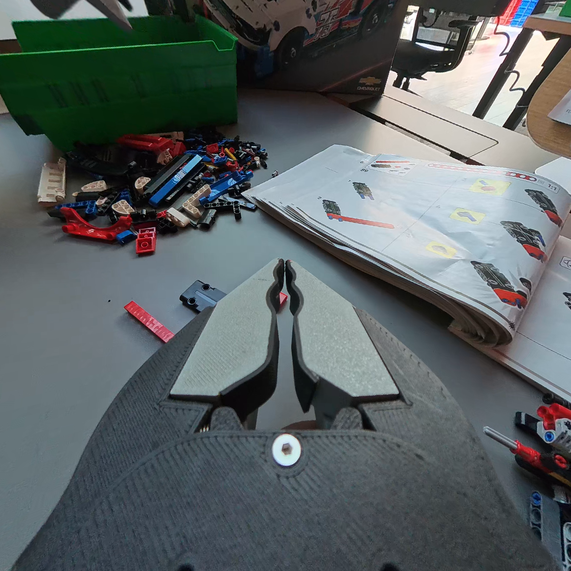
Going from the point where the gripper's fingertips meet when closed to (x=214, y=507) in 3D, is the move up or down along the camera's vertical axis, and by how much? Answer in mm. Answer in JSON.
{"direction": "down", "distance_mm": 53}

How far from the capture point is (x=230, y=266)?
8.93 inches

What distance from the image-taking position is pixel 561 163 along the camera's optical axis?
34.9 centimetres

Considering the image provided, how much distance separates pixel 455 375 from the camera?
17.2 centimetres

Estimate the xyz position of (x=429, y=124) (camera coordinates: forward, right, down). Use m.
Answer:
(0.427, 0.257, -0.287)

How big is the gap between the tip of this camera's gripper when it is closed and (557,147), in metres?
0.341

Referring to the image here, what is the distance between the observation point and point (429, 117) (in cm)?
44.5

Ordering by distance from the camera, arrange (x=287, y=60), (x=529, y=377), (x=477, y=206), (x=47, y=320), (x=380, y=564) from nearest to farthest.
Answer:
(x=380, y=564) < (x=529, y=377) < (x=47, y=320) < (x=477, y=206) < (x=287, y=60)

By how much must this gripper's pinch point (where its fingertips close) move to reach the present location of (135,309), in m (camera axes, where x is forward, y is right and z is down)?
(0.037, -0.119, 0.033)

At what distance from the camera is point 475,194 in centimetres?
24.3

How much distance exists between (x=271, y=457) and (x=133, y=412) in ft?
0.122

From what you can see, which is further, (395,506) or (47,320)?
(47,320)

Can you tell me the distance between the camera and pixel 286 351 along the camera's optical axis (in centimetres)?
17.9

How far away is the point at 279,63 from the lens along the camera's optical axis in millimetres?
476

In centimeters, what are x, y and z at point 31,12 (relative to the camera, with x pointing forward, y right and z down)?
(58.8, -62.4, -67.1)

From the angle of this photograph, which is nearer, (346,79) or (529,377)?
(529,377)

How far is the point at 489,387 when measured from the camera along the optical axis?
6.57 inches

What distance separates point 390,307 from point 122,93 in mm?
422

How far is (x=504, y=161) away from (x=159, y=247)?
1.604 ft

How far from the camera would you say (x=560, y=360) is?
0.175 m

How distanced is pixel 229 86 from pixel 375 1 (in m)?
0.300

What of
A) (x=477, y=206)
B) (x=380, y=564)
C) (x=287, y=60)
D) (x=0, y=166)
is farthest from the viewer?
(x=287, y=60)

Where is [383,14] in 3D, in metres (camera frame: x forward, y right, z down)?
(0.415, 0.170, -0.469)

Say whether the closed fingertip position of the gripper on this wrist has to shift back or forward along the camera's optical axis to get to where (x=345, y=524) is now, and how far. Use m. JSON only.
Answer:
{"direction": "back", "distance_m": 0.112}

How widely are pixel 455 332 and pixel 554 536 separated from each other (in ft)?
0.366

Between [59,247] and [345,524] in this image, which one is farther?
[59,247]

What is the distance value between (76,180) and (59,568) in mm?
392
